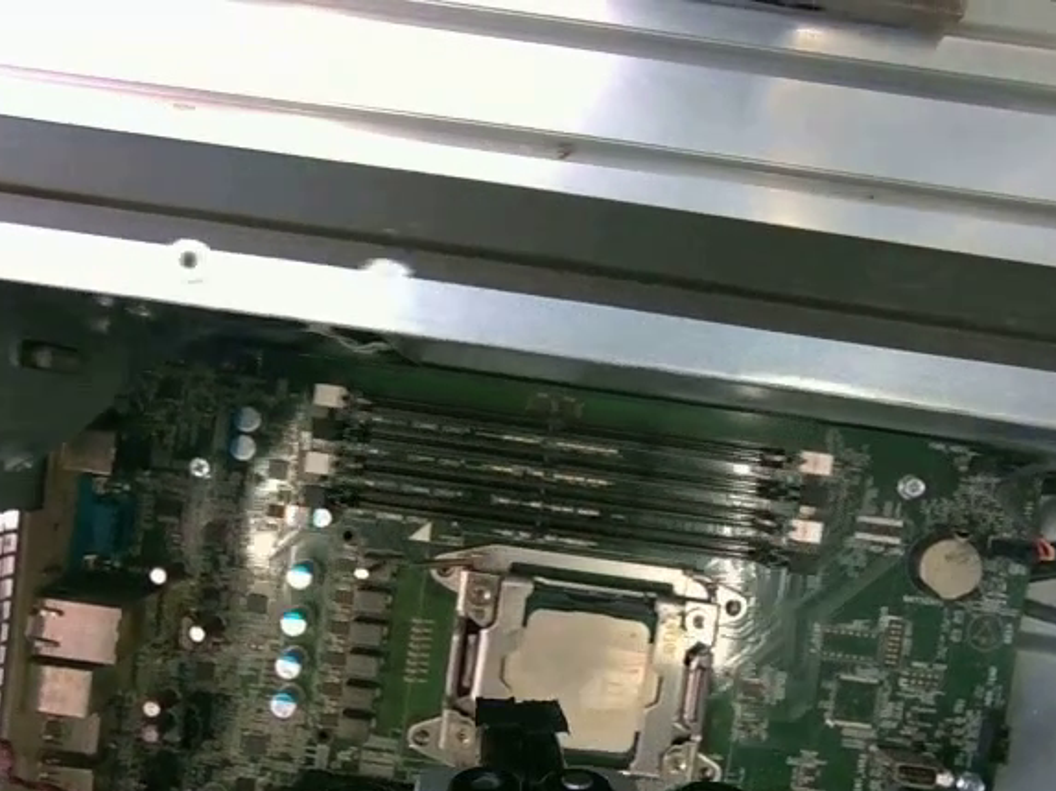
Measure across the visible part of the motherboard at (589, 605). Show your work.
Physical size ≈ 30.5 cm
Opposite edges: (50, 613), (1021, 599)
Size in pixels = √((1021 − 50)² + (613 − 599)²) = 971 px
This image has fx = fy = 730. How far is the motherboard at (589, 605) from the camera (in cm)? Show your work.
Depth = focal length × physical size ÷ size in pixels = 730 × 30.5 ÷ 971 = 22.9 cm
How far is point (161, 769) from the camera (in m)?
0.233
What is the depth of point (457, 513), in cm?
23.7
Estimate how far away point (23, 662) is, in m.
0.207
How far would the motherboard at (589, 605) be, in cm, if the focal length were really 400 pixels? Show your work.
Depth = focal length × physical size ÷ size in pixels = 400 × 30.5 ÷ 971 = 12.6 cm
